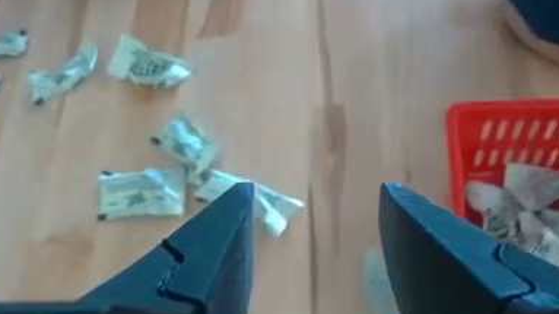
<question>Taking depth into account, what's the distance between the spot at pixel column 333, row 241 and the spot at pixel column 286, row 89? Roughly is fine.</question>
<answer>10 cm</answer>
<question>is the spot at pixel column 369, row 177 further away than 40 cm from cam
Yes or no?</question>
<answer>no</answer>
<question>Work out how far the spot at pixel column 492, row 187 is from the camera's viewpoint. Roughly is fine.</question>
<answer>24 cm</answer>
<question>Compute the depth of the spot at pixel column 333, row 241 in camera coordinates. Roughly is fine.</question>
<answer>26 cm</answer>
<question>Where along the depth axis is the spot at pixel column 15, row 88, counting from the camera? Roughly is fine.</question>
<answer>35 cm</answer>
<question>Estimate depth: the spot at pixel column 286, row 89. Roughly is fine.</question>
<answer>30 cm</answer>
